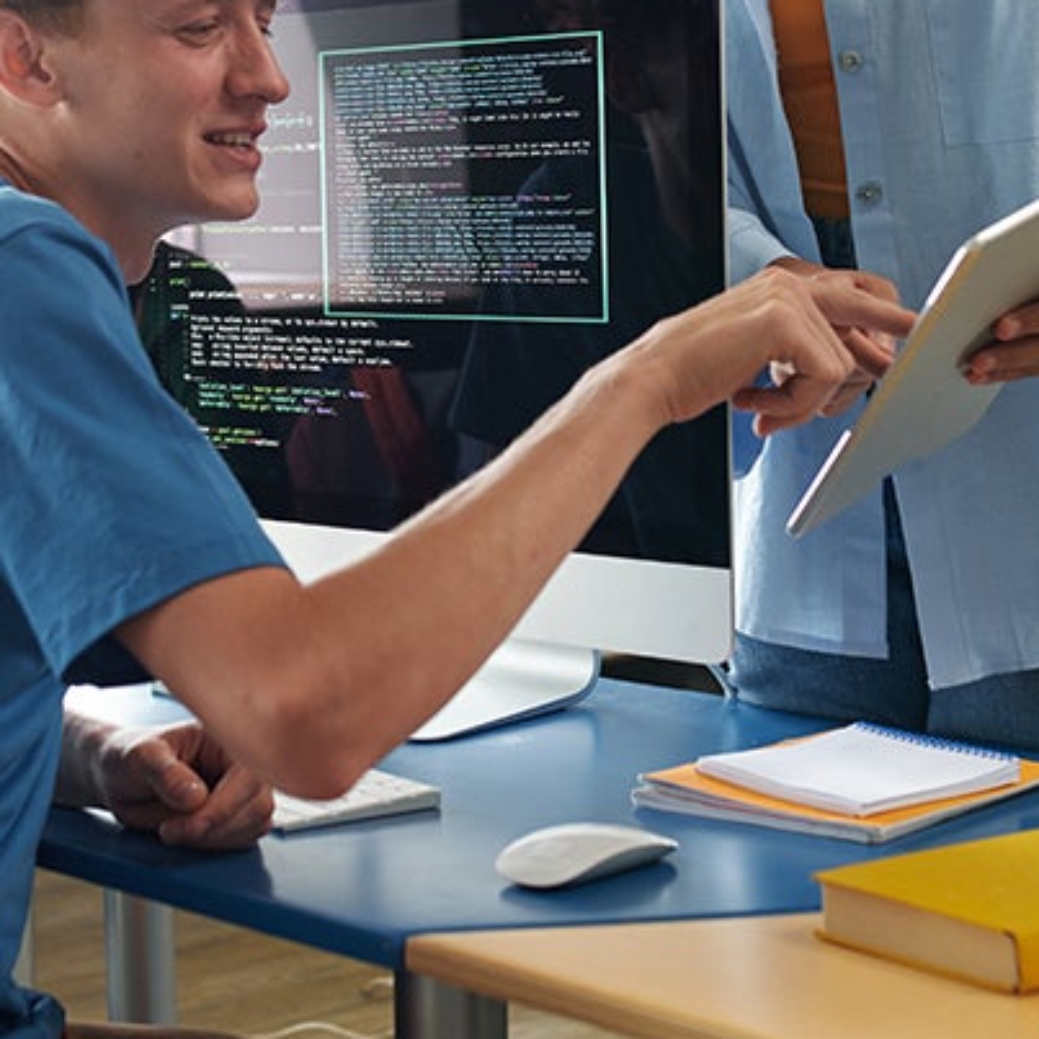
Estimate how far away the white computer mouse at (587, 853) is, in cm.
144.1
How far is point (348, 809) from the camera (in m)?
1.606
